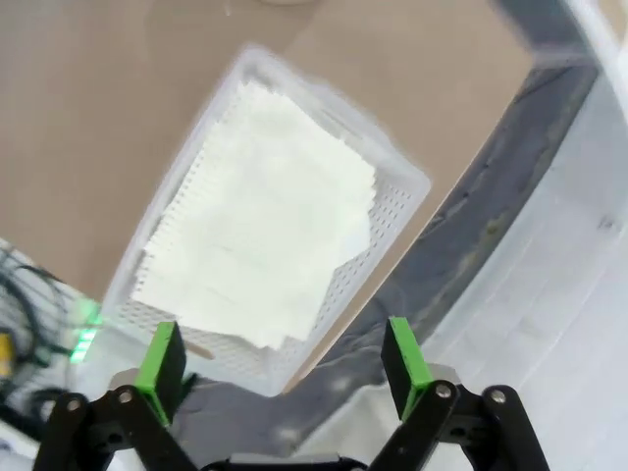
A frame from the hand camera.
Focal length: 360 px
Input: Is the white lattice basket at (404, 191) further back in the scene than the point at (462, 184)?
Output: nope
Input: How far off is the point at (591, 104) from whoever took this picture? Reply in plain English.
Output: Roughly 145.6 cm from the viewpoint.
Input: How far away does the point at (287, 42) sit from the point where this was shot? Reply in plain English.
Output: The camera is 32.7 cm from the point at (287, 42).
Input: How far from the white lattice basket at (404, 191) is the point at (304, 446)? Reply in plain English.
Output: It comes to 172.1 cm.
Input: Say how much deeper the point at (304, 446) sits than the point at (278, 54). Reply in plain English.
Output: by 133.4 cm
